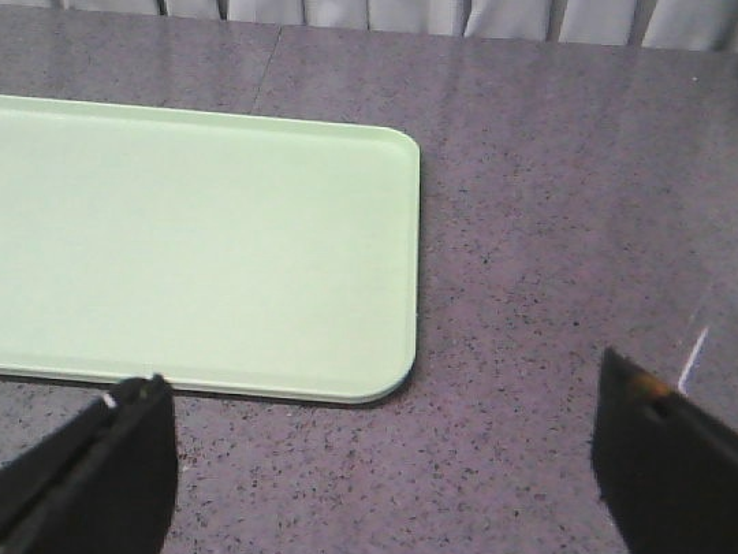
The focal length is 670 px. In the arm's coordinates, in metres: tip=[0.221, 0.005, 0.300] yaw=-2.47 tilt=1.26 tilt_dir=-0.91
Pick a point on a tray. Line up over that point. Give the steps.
Tray: at (217, 252)
Where the gripper would land: below the image
Offset right in the image ~ -0.097 m
Offset up in the image ~ 0.259 m
Image right, in the arm's axes = (cos(yaw), sin(yaw)) = (cos(-2.47), sin(-2.47)) = (-0.783, -0.622)
Image up, in the arm's axes = (-sin(yaw), cos(yaw)) = (0.622, -0.783)
Move = offset right * image right + offset up * image up = -0.097 * (-0.783, -0.622) + 0.259 * (0.622, -0.783) = (0.237, -0.142) m
New position = tip + move = (0.221, 0.005) + (0.237, -0.142) = (0.458, -0.137) m
Length of the move = sqrt(0.237**2 + (-0.142)**2) = 0.276 m
Already lined up (within 0.02 m)? 0.276 >= 0.02, so no
